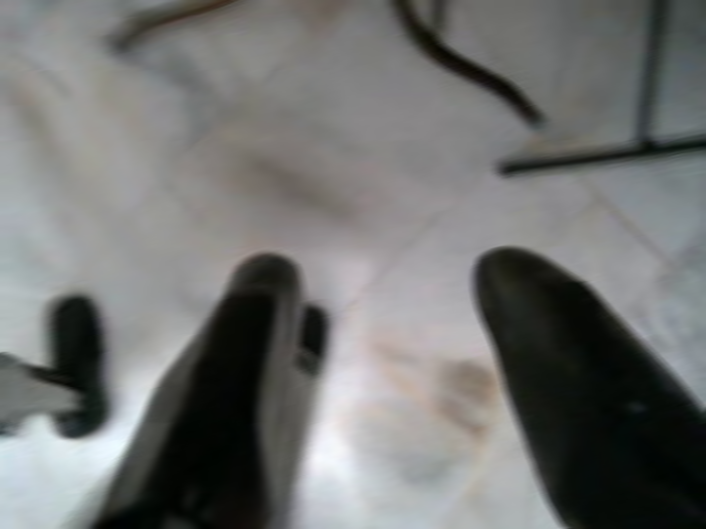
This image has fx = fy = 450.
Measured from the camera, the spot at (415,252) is 0.651 m away.
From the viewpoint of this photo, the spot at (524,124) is 0.676 m away.
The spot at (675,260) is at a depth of 0.672 m.
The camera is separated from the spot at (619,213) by 0.672 m.
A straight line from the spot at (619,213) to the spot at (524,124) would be 0.196 m long.
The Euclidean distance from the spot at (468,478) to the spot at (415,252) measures 0.333 m.
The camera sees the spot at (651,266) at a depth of 0.670 m.
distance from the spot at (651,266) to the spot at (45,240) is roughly 0.885 m
